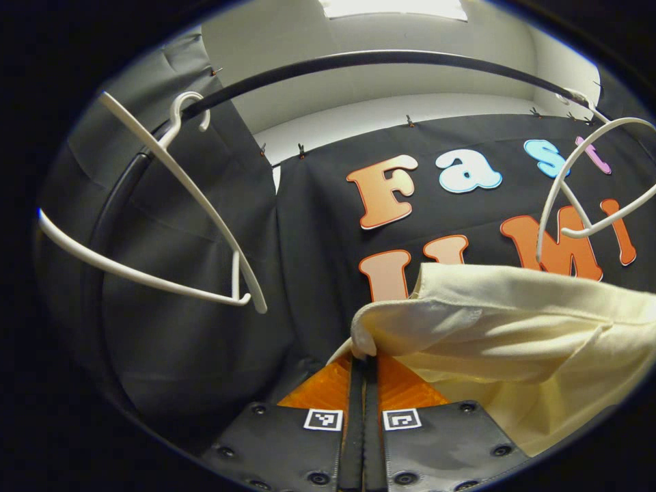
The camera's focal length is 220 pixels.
viewer distance to the spot at (266,234) ... 809 mm.
the spot at (318,382) distance from lens ... 93 mm.
depth reading for the spot at (387,87) ... 1436 mm.
the spot at (317,313) camera depth ... 677 mm.
proximity winner the spot at (402,85) vs the spot at (465,122) ... The spot at (465,122).
